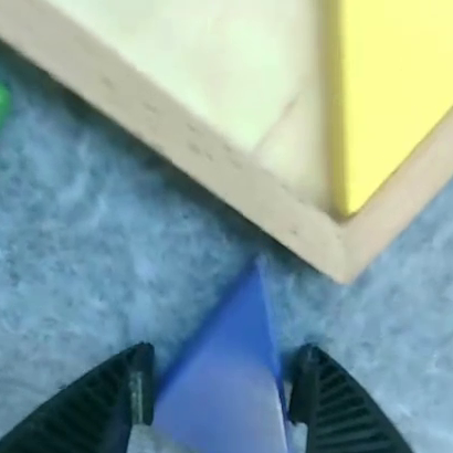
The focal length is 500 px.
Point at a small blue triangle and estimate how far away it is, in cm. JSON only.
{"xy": [220, 406], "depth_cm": 11.3}
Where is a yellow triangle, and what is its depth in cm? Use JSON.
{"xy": [407, 58], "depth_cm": 8.1}
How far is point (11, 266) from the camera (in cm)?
10.8
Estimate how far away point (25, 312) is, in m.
0.113
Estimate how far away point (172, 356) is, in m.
0.114
